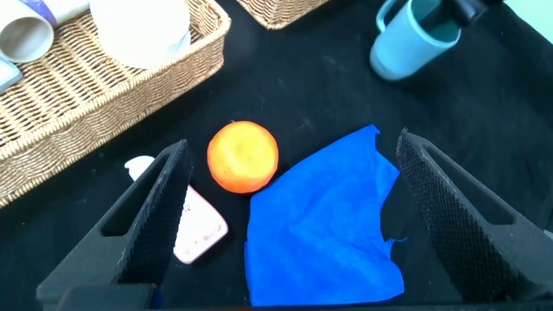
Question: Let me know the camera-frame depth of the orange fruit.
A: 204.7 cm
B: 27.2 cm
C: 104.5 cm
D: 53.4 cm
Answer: B

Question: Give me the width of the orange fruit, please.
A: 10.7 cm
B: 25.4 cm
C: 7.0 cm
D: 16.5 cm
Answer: C

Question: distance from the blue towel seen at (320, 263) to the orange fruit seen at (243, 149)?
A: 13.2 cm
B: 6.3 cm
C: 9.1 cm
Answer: A

